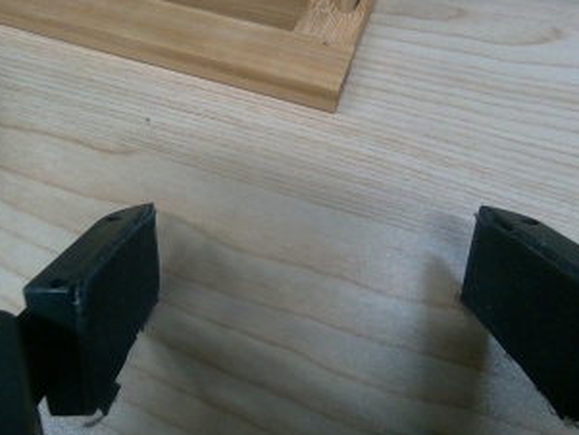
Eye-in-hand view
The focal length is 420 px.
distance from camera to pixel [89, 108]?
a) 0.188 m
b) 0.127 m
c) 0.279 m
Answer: b) 0.127 m
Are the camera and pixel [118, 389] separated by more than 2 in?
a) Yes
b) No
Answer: a) Yes
